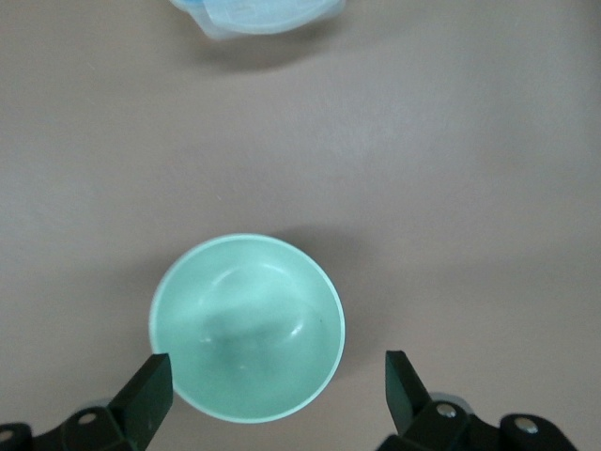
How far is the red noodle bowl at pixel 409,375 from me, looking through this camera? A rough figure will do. This image doesn't seem to have a red noodle bowl in it.
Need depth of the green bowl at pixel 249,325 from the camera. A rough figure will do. About 28 cm from the camera.
